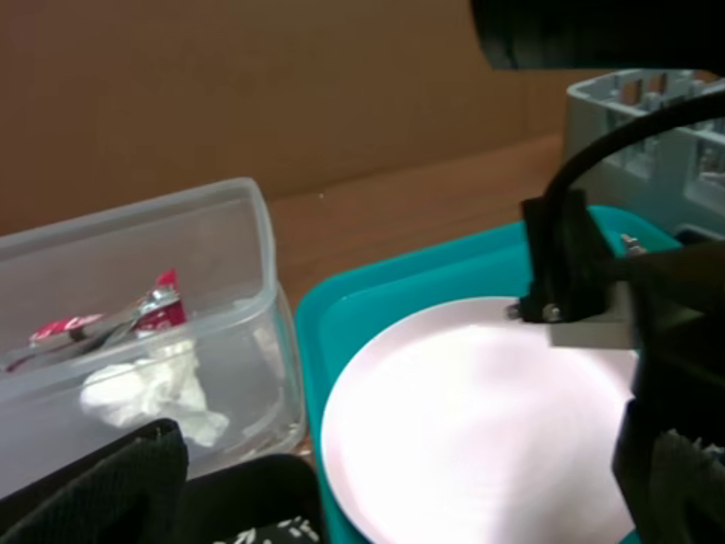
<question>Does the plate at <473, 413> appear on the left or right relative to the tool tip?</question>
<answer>Right</answer>
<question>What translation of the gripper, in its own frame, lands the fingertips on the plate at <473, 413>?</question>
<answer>0.030 m to the right, 0.131 m down and 0.155 m forward</answer>
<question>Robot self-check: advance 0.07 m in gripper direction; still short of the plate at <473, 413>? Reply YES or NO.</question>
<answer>YES</answer>
